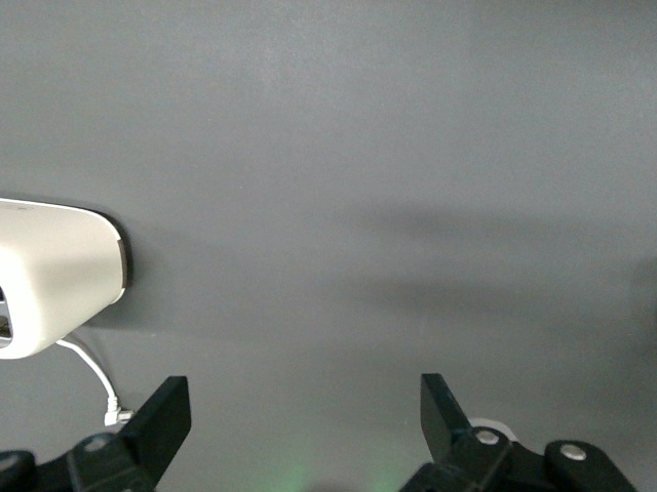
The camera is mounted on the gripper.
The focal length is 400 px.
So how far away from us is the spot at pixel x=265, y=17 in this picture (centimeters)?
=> 42.6
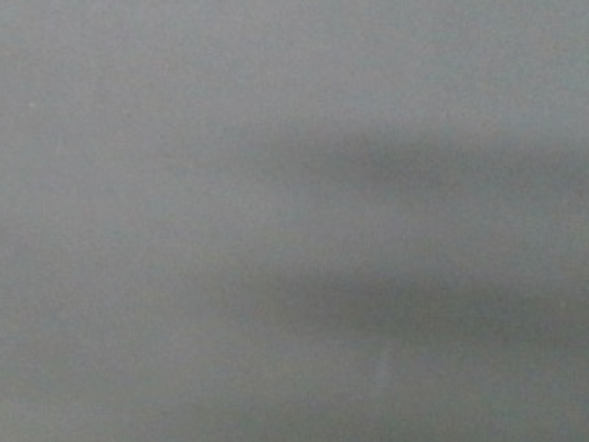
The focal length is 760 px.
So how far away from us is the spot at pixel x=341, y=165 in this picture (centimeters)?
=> 48.6
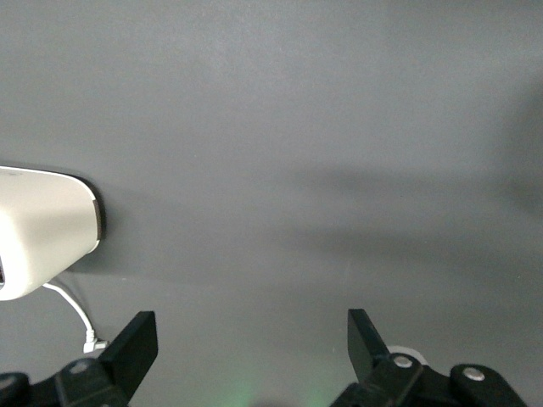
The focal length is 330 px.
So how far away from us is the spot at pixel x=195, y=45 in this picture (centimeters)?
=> 43.5
